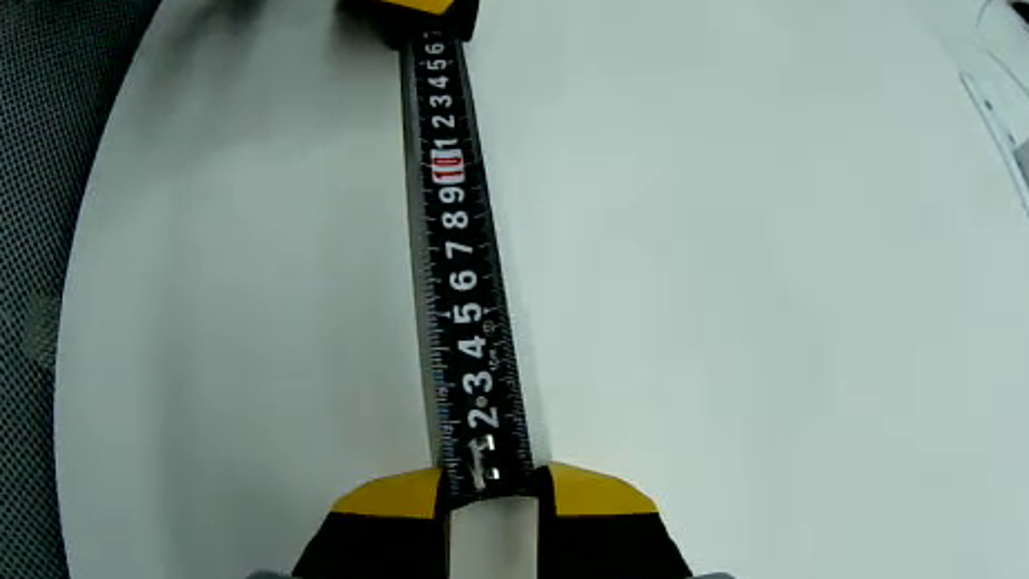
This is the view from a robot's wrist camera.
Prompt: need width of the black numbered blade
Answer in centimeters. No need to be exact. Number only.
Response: 2

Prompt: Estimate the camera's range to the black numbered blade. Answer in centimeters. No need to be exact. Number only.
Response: 12

